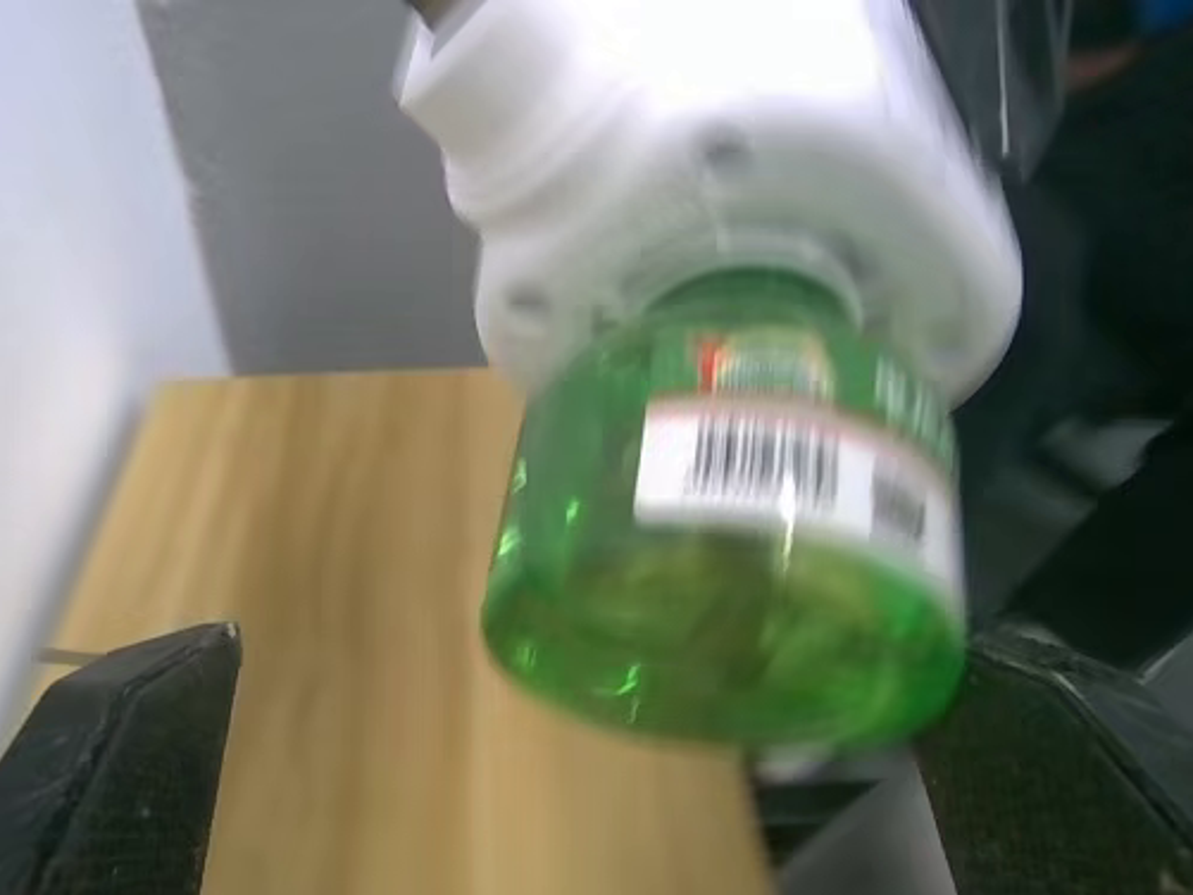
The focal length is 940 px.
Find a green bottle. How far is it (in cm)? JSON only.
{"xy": [729, 548], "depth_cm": 7.5}
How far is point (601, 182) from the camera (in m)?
0.09
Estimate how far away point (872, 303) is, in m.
0.10
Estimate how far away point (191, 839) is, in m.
0.08
